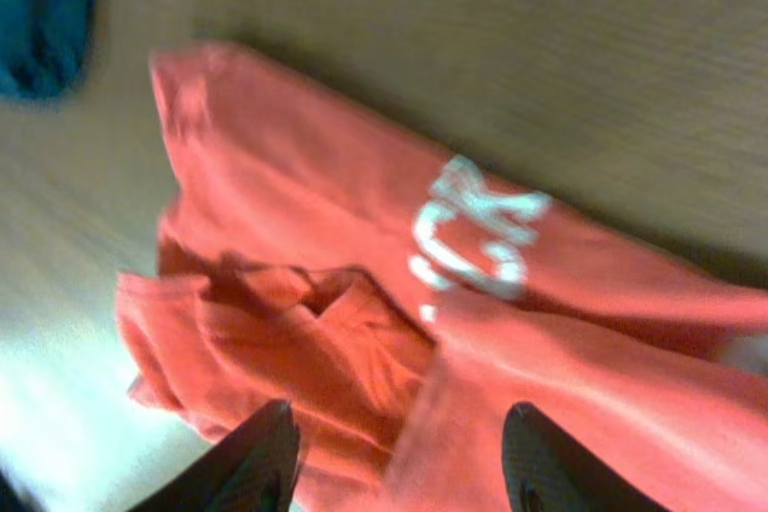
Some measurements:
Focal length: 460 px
How far to the side of the end effector does the cloth near (x=322, y=191) lie? Reply in plain English. For the cloth near (x=322, y=191): 3.0 centimetres left.
Forward gap along the tool axis between gripper tips and the cloth near (x=322, y=191)? Reply in plain English. 9.9 centimetres ahead.
wrist cam: the cloth near (x=322, y=191) above or below the jaws' center line, how far
Reply in plain English. Shift 2.0 centimetres up to line up.
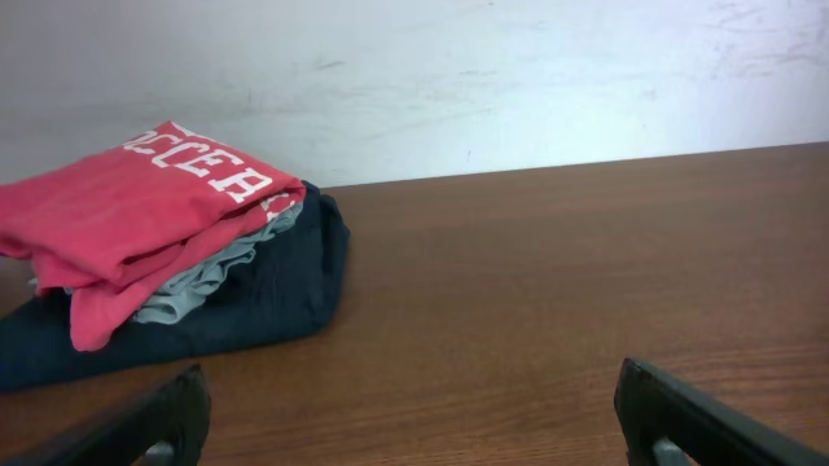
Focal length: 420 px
How far to the side of the end effector does the cloth near (x=117, y=220) lie? Reply in plain English. For the cloth near (x=117, y=220): 21.4 centimetres left.
Forward gap along the tool axis between gripper tips and the cloth near (x=117, y=220)? Reply in plain English. 20.1 centimetres ahead.
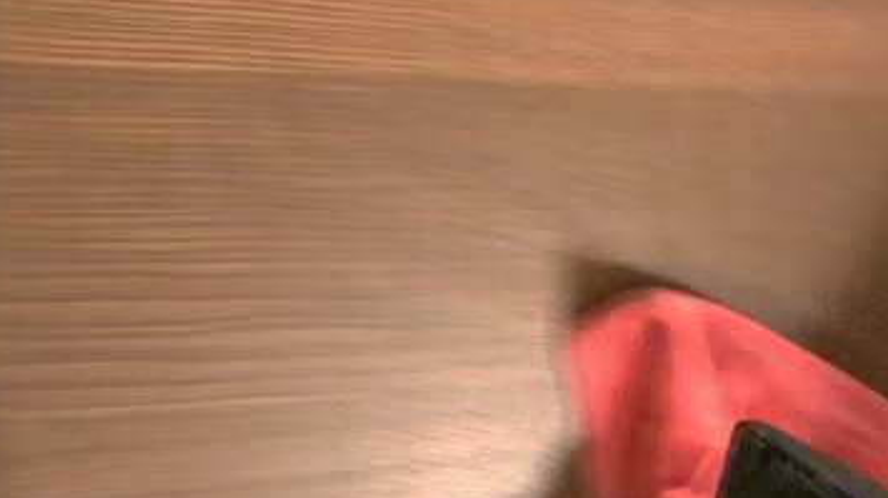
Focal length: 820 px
How far to the side of the end effector does the cloth near (x=684, y=371) lie? Reply in plain English. For the cloth near (x=684, y=371): 12.4 centimetres right.
Forward gap along the tool axis between gripper tips and the cloth near (x=684, y=371)? Reply in plain English. 15.6 centimetres ahead.
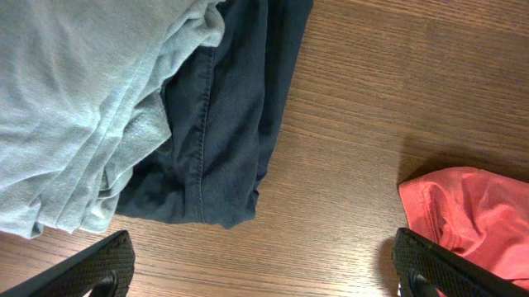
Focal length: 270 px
How far to the side of the end effector does the navy garment near (x=193, y=184) lie? Reply in plain English. For the navy garment near (x=193, y=184): 4.8 centimetres left.
Forward gap along the tool axis between gripper tips and the navy garment near (x=193, y=184)? Reply in plain English. 8.2 centimetres ahead.
